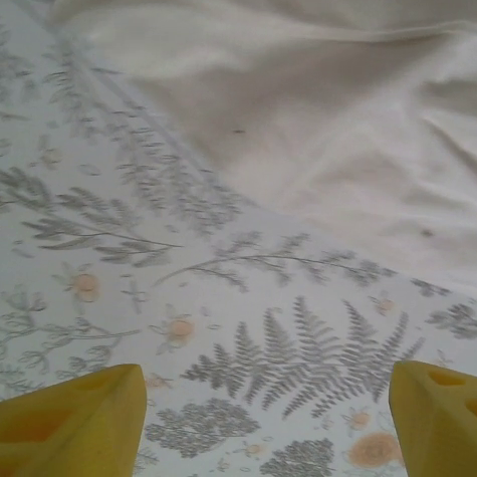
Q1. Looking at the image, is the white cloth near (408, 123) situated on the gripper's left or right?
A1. right

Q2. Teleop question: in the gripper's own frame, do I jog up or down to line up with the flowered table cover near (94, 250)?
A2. down

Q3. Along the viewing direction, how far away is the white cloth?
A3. 19.5 centimetres

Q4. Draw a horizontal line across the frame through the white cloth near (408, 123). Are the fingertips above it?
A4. nope

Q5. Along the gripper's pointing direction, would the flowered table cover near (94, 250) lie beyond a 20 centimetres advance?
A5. nope

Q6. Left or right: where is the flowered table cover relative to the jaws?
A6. left

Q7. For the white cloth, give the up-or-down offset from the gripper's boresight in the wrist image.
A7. up by 3.8 centimetres

